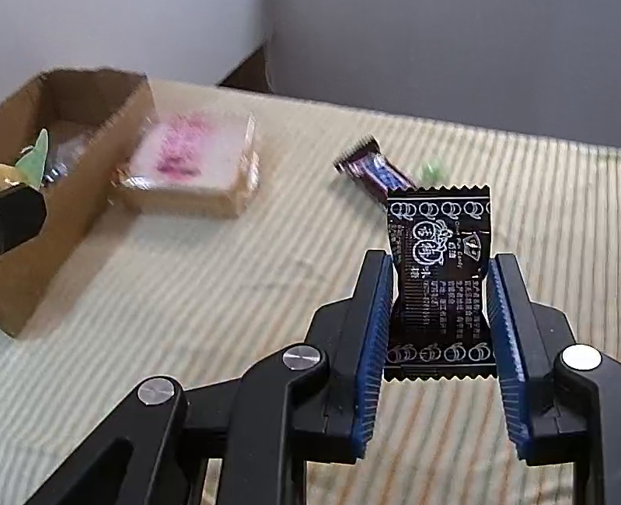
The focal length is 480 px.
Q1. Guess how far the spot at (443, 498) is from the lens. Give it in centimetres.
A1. I'd say 21.3 cm.

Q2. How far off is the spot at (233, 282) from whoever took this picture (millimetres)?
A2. The spot at (233, 282) sits about 324 mm away.

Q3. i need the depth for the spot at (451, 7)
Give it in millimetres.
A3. I'd say 705 mm.

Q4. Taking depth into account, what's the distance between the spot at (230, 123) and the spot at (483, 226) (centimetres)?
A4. It comes to 31.1 cm.

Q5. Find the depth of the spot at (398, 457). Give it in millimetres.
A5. Maybe 232 mm.

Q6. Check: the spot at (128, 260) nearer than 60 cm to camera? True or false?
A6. True

